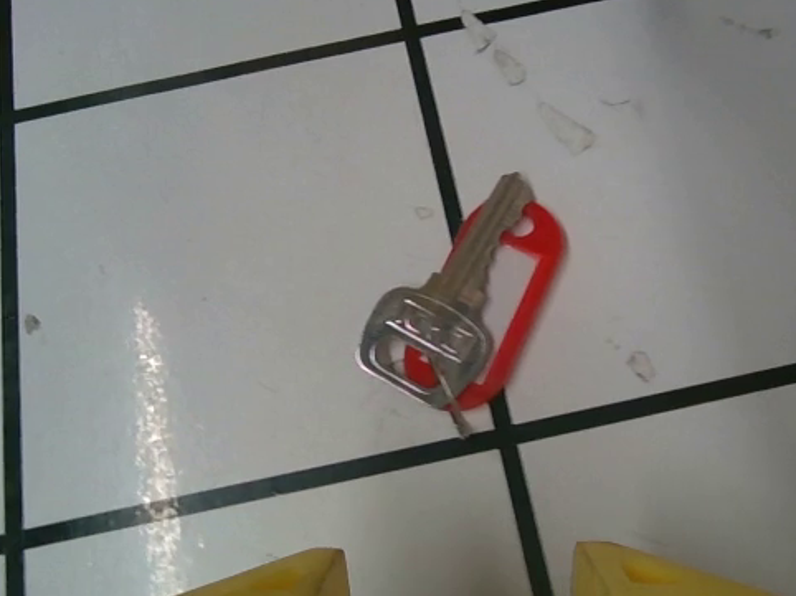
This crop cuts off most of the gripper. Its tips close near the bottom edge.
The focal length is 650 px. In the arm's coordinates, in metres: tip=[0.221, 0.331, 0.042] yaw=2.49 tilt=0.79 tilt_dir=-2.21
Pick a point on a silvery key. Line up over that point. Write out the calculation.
Silvery key: at (431, 321)
Going straight down, the gripper lands at: (459, 573)
Offset right in the picture: about -0.005 m
Offset up in the picture: about 0.049 m
Picture right, in the arm's axes = (cos(yaw), sin(yaw)) = (cos(2.49), sin(2.49)) = (-0.795, 0.606)
Picture up, in the arm's axes = (-sin(yaw), cos(yaw)) = (-0.606, -0.795)
Move = offset right * picture right + offset up * picture up = -0.005 * (-0.795, 0.606) + 0.049 * (-0.606, -0.795) = (-0.026, -0.042) m
New position = tip + move = (0.221, 0.331) + (-0.026, -0.042) = (0.195, 0.289) m
Length of the move = sqrt((-0.026)^2 + (-0.042)^2) = 0.049 m
Lined up before the move (within 0.02 m)? 0.049 >= 0.02, so no
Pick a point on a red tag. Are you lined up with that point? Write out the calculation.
Red tag: at (514, 312)
Going straight down, the gripper lands at: (459, 573)
Offset right in the picture: about 0.012 m
Offset up in the picture: about 0.050 m
Picture right, in the arm's axes = (cos(yaw), sin(yaw)) = (cos(2.49), sin(2.49)) = (-0.795, 0.606)
Picture up, in the arm's axes = (-sin(yaw), cos(yaw)) = (-0.606, -0.795)
Move = offset right * picture right + offset up * picture up = 0.012 * (-0.795, 0.606) + 0.050 * (-0.606, -0.795) = (-0.040, -0.032) m
New position = tip + move = (0.221, 0.331) + (-0.040, -0.032) = (0.181, 0.299) m
Length of the move = sqrt((-0.040)^2 + (-0.032)^2) = 0.051 m
Lined up (within 0.02 m)? 0.051 >= 0.02, so no
